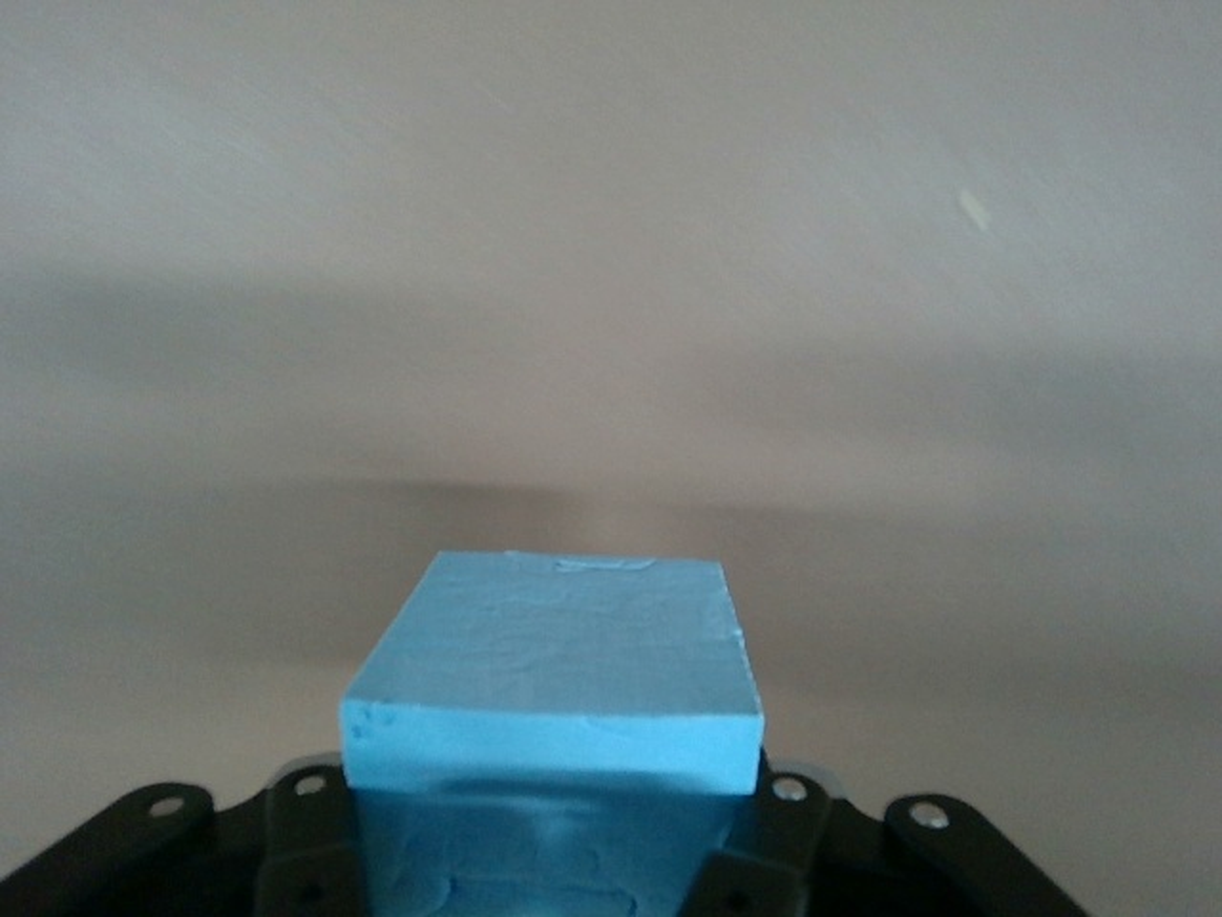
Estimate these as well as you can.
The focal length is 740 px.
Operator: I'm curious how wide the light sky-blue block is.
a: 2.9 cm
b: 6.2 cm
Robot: b
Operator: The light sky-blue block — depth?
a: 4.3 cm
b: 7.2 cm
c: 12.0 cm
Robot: c
